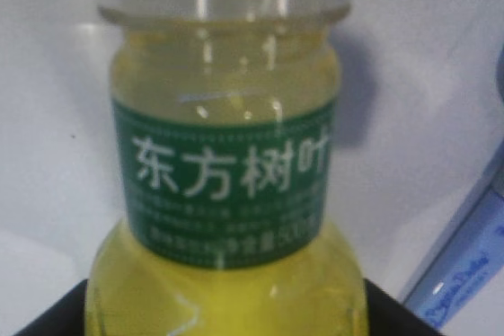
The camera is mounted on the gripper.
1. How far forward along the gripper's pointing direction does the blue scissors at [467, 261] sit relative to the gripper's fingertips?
18 millimeters
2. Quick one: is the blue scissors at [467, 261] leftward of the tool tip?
no
